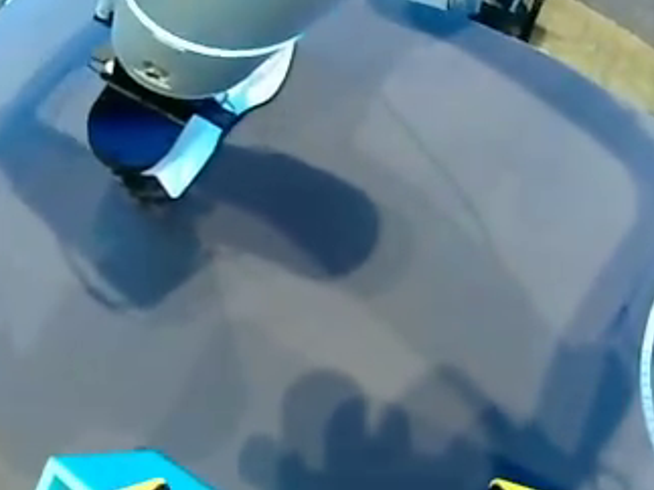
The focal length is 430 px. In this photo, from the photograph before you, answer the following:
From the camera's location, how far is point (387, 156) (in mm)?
428

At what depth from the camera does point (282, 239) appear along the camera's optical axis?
1.301ft

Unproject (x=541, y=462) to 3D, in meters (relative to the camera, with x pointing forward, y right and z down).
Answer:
(0.302, 0.189, 0.180)

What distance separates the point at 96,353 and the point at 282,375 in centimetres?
18.8

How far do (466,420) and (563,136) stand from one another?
0.339 meters

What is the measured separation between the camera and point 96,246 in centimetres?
40.9

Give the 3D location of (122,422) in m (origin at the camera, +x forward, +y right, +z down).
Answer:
(0.335, -0.189, 0.154)

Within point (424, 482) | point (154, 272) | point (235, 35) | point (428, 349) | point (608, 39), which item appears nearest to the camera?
point (235, 35)

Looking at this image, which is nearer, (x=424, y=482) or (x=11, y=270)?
(x=424, y=482)

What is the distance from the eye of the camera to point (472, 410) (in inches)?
12.83

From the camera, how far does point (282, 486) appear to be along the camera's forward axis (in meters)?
0.308

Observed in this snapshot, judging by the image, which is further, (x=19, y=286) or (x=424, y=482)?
(x=19, y=286)

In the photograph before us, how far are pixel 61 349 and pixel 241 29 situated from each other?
366 millimetres

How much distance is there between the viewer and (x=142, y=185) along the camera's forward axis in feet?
1.321

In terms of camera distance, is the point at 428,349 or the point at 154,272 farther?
the point at 154,272

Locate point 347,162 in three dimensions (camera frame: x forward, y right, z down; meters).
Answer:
(0.428, 0.020, -0.083)

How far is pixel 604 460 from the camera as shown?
29.6 centimetres

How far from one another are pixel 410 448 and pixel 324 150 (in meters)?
0.296

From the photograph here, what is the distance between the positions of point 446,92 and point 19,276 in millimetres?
533

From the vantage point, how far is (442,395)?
33.2 cm

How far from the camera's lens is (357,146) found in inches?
17.12

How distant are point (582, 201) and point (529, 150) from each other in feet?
0.259

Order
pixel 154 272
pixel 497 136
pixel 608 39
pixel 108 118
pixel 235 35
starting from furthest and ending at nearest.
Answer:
pixel 608 39 > pixel 497 136 > pixel 154 272 > pixel 108 118 > pixel 235 35
